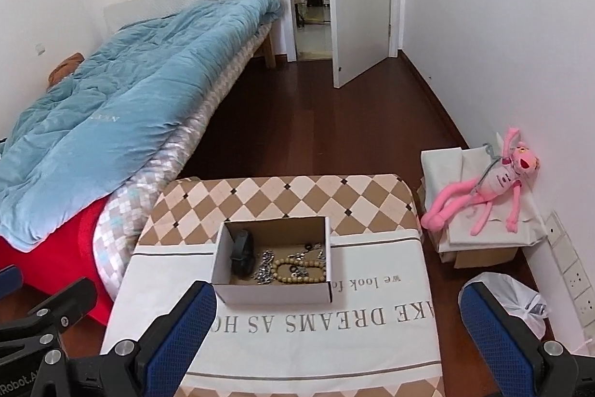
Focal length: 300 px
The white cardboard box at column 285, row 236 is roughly 13.8 cm across.
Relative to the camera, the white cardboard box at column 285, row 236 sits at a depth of 50.7 cm.
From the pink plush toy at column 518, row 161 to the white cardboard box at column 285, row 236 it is 71.3 cm.
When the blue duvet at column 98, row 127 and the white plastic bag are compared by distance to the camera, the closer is the blue duvet.
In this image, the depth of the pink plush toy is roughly 77.7 cm.
